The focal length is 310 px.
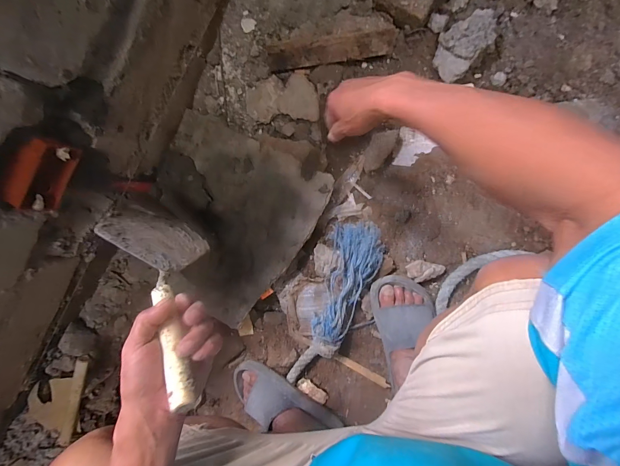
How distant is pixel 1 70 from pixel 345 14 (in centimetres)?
52.4

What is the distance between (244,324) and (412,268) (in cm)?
40.0

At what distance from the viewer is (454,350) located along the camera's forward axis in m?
0.278

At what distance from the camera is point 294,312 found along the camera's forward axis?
2.228 ft

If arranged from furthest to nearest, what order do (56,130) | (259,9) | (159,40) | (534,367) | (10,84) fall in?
(259,9) → (159,40) → (56,130) → (10,84) → (534,367)

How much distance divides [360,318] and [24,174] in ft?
2.046

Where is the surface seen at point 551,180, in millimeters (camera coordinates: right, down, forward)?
(186, -40, 246)

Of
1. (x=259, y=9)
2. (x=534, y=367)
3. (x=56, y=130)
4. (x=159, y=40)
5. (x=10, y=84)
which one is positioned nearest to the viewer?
(x=534, y=367)

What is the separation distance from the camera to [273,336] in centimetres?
71.3

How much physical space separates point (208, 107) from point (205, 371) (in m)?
0.545

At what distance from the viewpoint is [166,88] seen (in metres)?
0.569

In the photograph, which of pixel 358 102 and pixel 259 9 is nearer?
pixel 358 102

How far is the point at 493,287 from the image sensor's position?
261 millimetres

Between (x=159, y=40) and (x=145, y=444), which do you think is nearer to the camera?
(x=145, y=444)

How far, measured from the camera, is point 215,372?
73.7 centimetres

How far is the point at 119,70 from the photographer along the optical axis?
45.8 cm

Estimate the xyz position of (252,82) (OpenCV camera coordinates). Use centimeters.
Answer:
(-12.1, -31.0, 65.2)

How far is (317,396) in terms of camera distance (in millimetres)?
691

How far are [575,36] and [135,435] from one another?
2.793 feet

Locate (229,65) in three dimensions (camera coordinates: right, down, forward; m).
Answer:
(-0.165, -0.338, 0.638)

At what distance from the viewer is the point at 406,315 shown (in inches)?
24.02

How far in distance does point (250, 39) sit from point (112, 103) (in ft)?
0.978

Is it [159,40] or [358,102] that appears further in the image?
[159,40]
